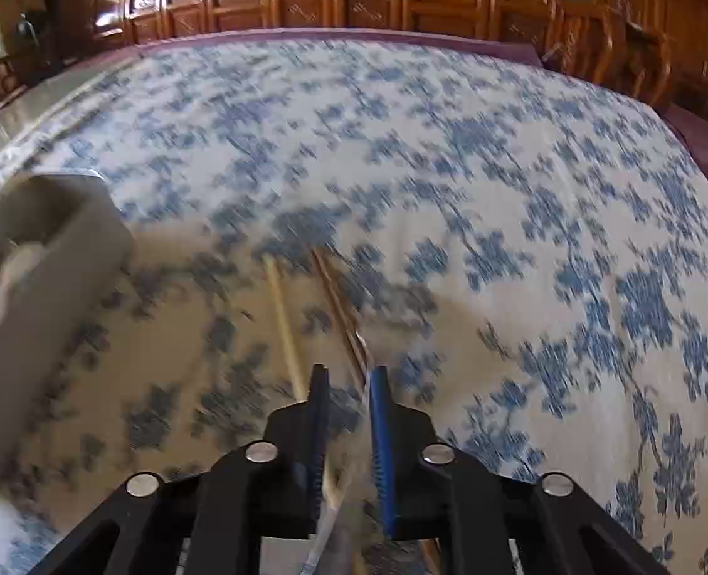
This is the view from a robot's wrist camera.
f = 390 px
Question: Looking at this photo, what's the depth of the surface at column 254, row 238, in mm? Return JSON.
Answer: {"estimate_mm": 239}

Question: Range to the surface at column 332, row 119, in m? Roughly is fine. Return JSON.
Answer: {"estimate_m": 0.34}

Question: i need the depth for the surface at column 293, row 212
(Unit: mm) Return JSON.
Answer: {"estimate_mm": 254}

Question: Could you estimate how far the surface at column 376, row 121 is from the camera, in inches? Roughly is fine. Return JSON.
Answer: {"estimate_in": 13}

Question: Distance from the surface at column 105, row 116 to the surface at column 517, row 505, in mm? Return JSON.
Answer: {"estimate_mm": 564}

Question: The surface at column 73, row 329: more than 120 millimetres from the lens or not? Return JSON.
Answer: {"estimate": true}

